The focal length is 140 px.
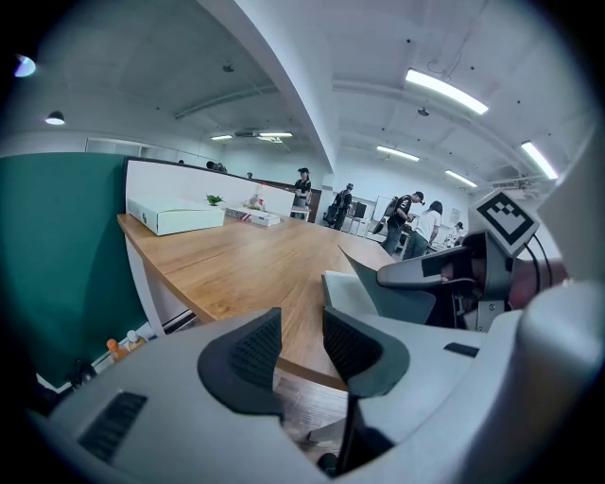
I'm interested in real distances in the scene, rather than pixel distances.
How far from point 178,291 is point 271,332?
178 mm

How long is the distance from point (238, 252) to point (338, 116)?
174.65 inches

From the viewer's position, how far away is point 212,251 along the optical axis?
0.290m

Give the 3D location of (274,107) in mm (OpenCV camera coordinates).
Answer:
(-685, -3471, 2965)

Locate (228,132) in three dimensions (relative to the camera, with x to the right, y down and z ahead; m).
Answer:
(-2.755, -4.033, 4.385)

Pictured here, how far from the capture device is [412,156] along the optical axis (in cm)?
295.2

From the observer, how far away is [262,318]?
0.265 ft

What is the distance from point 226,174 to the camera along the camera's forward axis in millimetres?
764

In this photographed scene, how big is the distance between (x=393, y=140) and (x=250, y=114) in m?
4.308

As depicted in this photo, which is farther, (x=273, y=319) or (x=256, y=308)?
(x=256, y=308)

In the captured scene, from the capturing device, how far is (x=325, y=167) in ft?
14.548

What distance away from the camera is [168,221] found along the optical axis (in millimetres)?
285

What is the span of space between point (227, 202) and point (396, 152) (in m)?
4.354

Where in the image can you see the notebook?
(352, 288)

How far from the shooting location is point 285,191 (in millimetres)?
1613

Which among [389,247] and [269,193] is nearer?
[269,193]

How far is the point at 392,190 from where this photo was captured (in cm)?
425.7

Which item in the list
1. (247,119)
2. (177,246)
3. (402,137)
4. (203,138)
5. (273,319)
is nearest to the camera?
(273,319)
